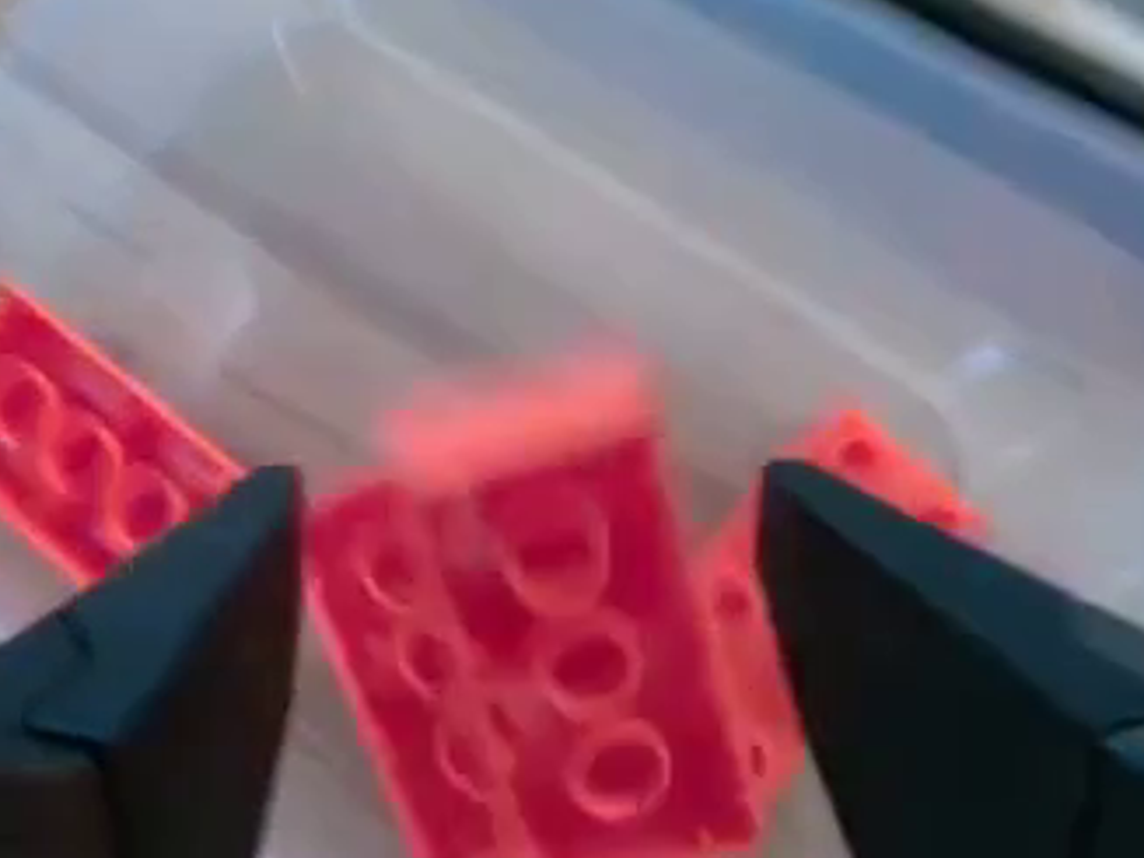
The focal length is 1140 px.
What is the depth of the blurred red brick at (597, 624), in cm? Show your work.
True span ≈ 2.9 cm
Opposite edges: (482, 663), (691, 593)
Apparent span = √((691 − 482)² + (663 − 593)²) = 220 px
Distance from the camera = focal length × true span / apparent span = 1140 × 2.9 / 220 = 15.0 cm
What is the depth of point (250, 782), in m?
0.086
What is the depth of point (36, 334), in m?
0.207
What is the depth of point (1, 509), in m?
0.198
